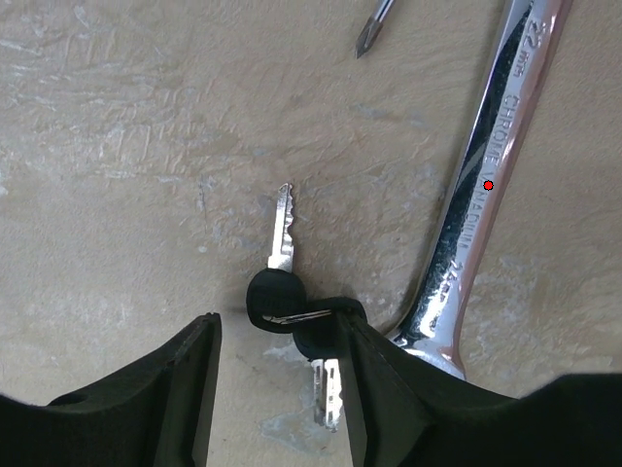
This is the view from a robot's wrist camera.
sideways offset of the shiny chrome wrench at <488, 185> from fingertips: 3in right
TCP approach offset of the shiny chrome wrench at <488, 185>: 1in
